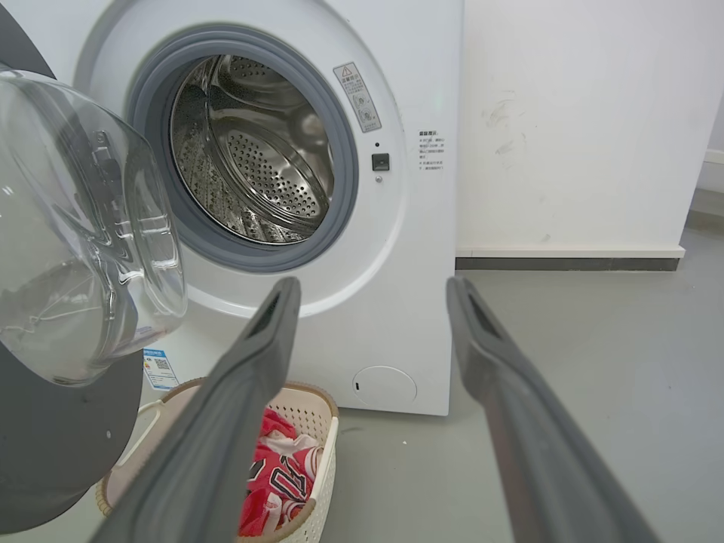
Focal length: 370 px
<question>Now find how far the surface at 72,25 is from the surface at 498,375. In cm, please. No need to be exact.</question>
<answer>63 cm</answer>
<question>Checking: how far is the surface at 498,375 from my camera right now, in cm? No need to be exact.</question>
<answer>8 cm</answer>
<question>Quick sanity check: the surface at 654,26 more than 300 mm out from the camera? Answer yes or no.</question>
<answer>yes</answer>
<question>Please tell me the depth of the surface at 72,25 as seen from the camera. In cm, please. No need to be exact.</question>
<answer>45 cm</answer>
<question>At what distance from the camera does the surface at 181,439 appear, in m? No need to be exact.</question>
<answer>0.07 m</answer>
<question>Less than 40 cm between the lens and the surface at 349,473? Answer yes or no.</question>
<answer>no</answer>
